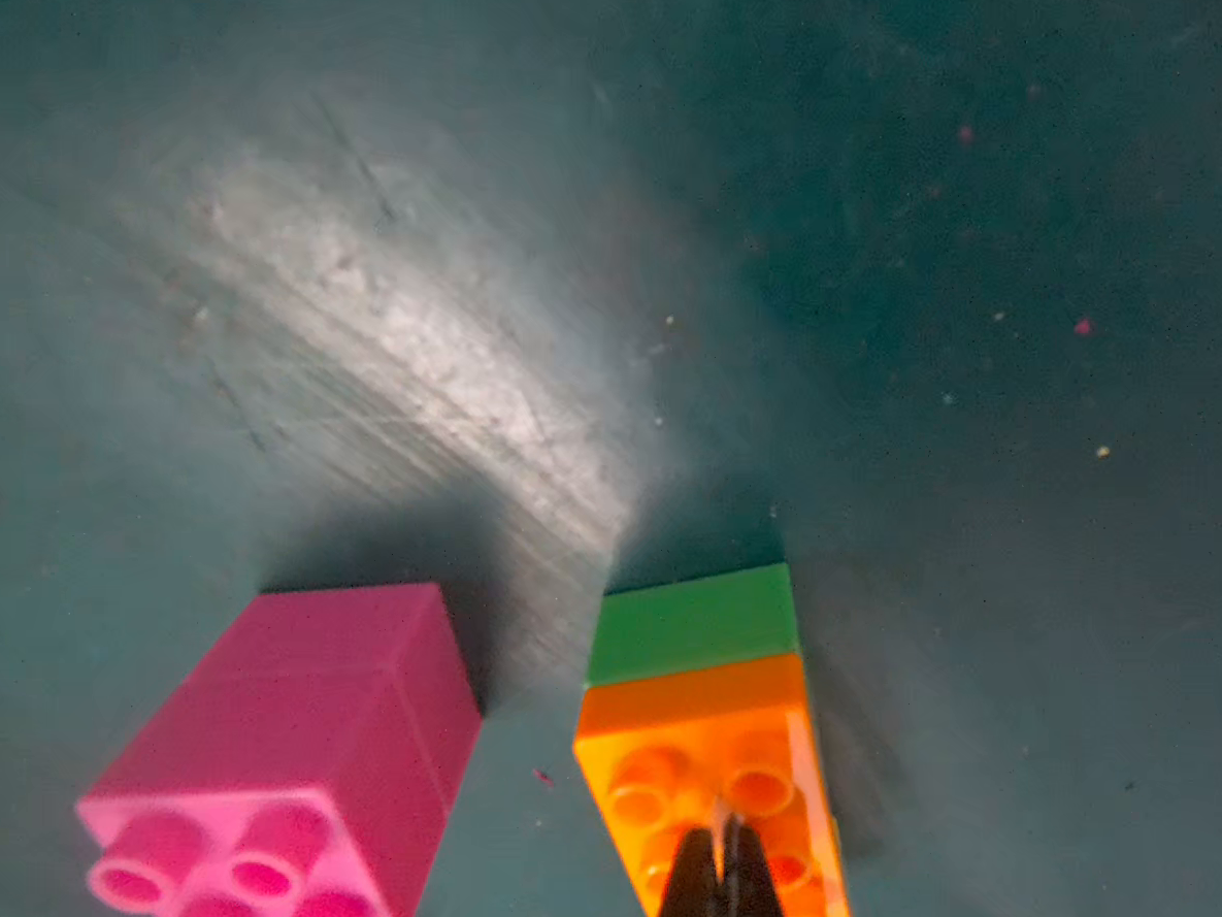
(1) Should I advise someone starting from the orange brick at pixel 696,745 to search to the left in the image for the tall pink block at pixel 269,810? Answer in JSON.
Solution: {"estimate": "yes"}
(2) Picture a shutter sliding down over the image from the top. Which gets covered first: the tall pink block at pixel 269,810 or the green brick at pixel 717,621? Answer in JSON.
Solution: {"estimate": "the green brick"}
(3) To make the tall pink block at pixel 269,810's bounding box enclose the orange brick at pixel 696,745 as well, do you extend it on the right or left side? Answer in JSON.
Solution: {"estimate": "right"}
